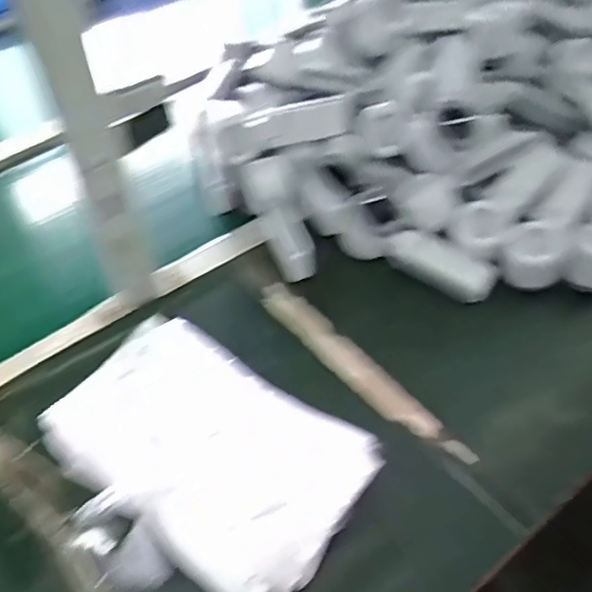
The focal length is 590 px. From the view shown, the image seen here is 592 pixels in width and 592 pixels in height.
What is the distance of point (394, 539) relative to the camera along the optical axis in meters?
0.506

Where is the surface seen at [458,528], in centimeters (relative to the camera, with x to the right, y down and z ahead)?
(14.0, 20.4, 49.6)

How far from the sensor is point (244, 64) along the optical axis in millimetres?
862

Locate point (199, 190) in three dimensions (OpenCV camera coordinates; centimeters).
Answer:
(-11.9, -12.4, 73.0)

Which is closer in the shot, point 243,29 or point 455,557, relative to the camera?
point 455,557

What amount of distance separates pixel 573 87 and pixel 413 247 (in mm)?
316

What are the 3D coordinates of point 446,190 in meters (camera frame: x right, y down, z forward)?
(0.162, -0.110, 0.665)

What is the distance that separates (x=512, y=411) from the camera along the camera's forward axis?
0.593m

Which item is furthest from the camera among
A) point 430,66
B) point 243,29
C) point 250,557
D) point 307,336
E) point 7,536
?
point 243,29

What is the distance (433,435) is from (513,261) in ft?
0.734

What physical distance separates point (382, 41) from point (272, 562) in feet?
2.101

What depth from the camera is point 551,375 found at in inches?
24.50

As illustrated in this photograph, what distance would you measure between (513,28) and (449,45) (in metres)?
0.108

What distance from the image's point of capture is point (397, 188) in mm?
724

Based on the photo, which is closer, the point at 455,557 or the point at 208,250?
the point at 455,557

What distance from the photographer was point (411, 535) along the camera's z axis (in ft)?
1.654

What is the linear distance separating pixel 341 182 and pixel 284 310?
0.171 meters

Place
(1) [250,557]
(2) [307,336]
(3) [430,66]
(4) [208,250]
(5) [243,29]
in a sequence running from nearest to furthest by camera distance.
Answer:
(1) [250,557], (2) [307,336], (4) [208,250], (3) [430,66], (5) [243,29]

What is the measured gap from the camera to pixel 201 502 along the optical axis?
0.433 metres

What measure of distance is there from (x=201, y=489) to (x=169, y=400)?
8.1 cm

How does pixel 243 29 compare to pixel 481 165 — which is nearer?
pixel 481 165

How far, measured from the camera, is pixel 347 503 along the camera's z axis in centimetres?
42.7

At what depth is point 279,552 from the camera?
0.411m
